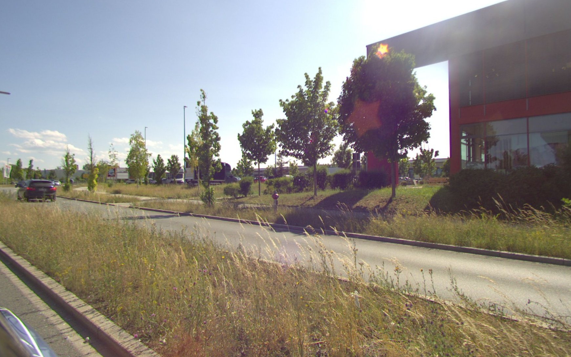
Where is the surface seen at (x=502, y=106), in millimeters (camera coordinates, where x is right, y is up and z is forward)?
(13376, 4333, 20024)

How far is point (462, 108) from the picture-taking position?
70.7 feet

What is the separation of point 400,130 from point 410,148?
111 cm

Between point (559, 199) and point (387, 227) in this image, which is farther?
point (559, 199)

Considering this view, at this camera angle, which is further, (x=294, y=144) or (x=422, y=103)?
(x=294, y=144)

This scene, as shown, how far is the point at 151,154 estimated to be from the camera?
40326mm

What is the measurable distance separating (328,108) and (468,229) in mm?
14339

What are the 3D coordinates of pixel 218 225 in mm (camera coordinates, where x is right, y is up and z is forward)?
(-2445, -1664, 11931)

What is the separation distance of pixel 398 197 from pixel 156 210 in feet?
42.5

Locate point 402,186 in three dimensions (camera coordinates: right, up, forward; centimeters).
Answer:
(731, -48, 2050)

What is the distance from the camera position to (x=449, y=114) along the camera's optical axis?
2215 centimetres

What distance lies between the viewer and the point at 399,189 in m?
20.2

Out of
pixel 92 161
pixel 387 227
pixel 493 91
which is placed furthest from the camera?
pixel 92 161

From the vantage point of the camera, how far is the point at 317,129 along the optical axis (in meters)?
20.3

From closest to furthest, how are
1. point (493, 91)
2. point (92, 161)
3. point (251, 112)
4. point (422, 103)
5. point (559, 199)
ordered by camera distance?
point (559, 199) < point (422, 103) < point (493, 91) < point (251, 112) < point (92, 161)

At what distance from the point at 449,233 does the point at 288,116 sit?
14.0 meters

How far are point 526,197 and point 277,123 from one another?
43.5 ft

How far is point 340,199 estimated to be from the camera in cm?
1926

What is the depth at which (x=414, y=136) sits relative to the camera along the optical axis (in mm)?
15530

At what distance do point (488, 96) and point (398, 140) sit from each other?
7.96 meters

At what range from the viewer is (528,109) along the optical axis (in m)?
19.0

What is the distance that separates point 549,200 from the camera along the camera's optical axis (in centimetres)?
1367
